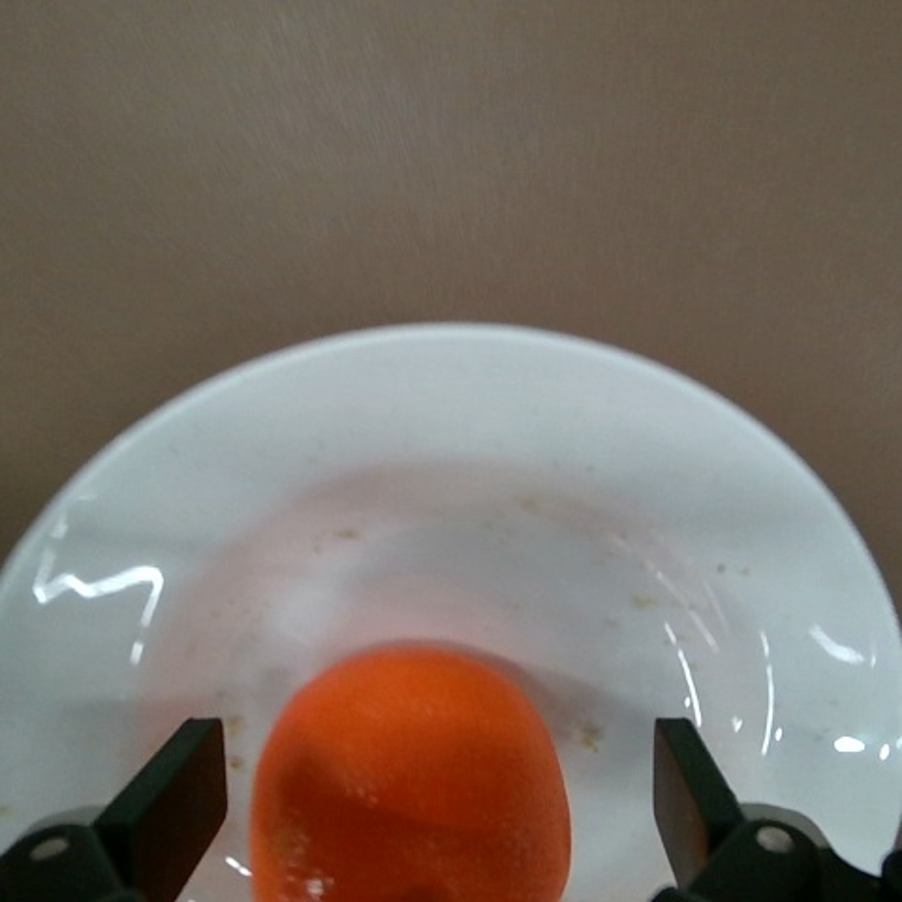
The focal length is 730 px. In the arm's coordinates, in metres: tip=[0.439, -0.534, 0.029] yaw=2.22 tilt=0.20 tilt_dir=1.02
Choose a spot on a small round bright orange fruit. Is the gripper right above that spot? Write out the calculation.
Small round bright orange fruit: pixel (410, 771)
Where the gripper would land: (441, 734)
Offset right in the image ~ -0.006 m
Offset up in the image ~ 0.006 m, ignoring height (the point only appears below the landing spot because of the viewpoint)
Image right, in the arm's axes = (cos(yaw), sin(yaw)) = (cos(2.22), sin(2.22)) = (-0.605, 0.797)
Image up, in the arm's axes = (-sin(yaw), cos(yaw)) = (-0.797, -0.605)
Move = offset right * image right + offset up * image up = -0.006 * (-0.605, 0.797) + 0.006 * (-0.797, -0.605) = (-0.001, -0.008) m
Goal = tip + move = (0.439, -0.534) + (-0.001, -0.008) = (0.438, -0.542) m
Distance to move = sqrt((-0.001)**2 + (-0.008)**2) = 0.008 m
Lined up (within 0.02 m)? 0.008 < 0.02, so yes
